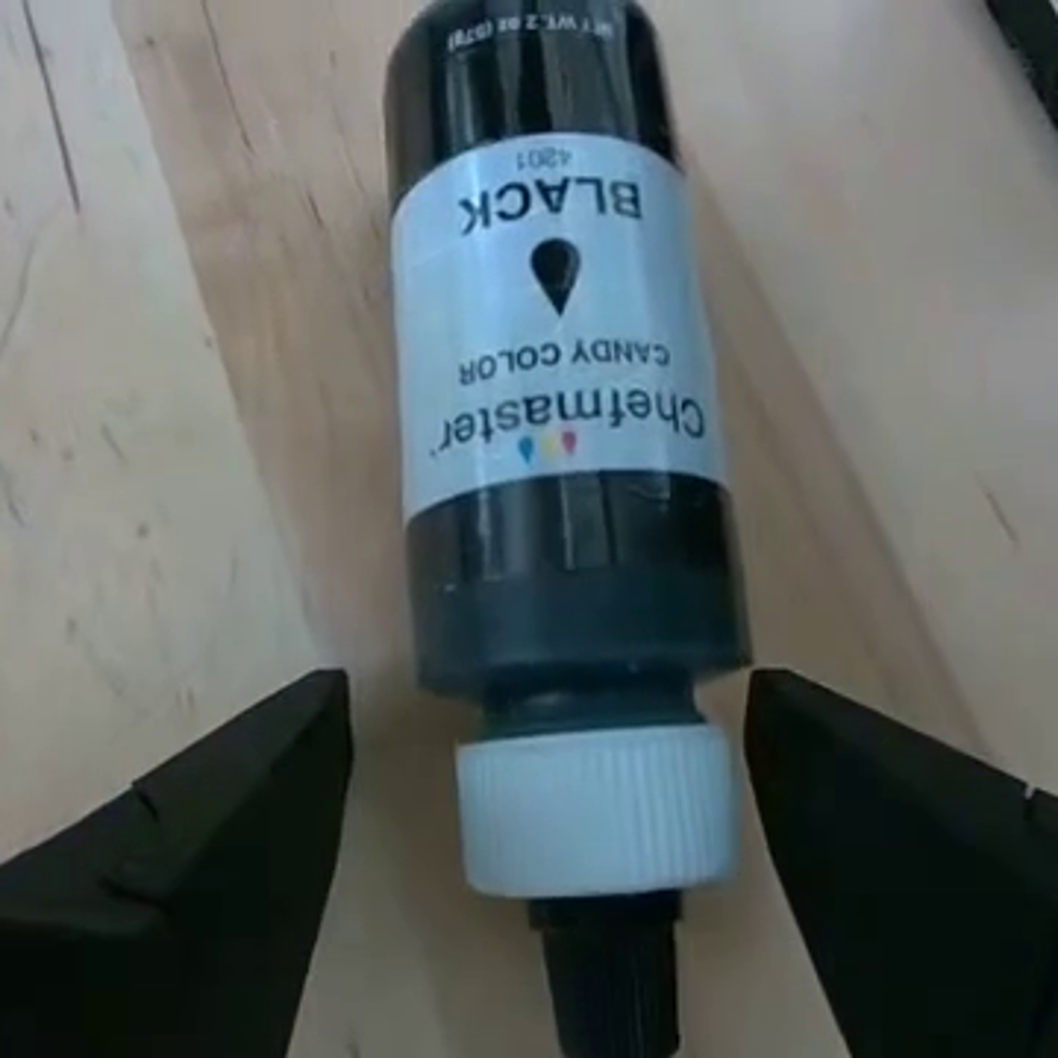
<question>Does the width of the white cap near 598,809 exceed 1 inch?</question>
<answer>No</answer>
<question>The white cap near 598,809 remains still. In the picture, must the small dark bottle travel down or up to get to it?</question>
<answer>Down</answer>
